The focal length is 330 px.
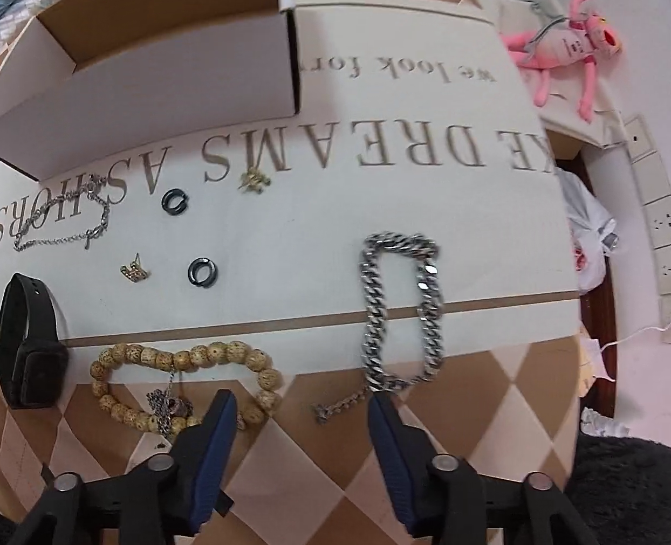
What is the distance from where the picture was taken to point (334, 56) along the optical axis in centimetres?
18.2

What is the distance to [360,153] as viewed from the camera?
6.60 inches

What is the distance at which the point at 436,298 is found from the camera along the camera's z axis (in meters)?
0.155

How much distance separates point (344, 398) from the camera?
144 millimetres

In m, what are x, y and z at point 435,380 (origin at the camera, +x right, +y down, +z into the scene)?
(0.049, 0.050, 0.148)

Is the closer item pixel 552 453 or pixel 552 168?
pixel 552 453

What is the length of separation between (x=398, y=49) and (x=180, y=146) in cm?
15.5

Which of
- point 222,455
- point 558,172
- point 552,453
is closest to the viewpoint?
point 222,455

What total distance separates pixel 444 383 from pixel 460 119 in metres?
0.151

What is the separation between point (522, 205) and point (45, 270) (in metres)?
0.287

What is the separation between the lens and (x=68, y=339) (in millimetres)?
140

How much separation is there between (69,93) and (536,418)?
29.6cm

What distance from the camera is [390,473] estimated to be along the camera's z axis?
8.3 centimetres

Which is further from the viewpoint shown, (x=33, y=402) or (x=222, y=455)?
(x=33, y=402)

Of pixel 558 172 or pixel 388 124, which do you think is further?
pixel 558 172

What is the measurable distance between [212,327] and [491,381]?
0.461 feet

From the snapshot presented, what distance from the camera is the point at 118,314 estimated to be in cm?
14.5

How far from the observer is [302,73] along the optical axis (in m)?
0.178

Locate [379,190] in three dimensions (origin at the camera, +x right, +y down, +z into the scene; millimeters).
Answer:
(22, -41, 164)

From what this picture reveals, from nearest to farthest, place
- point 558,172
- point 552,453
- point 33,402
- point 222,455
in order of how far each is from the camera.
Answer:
1. point 222,455
2. point 33,402
3. point 552,453
4. point 558,172

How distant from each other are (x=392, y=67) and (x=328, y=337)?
0.560 feet

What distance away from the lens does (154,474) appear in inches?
2.39

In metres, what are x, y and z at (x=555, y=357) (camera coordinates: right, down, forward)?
(0.126, 0.043, 0.154)
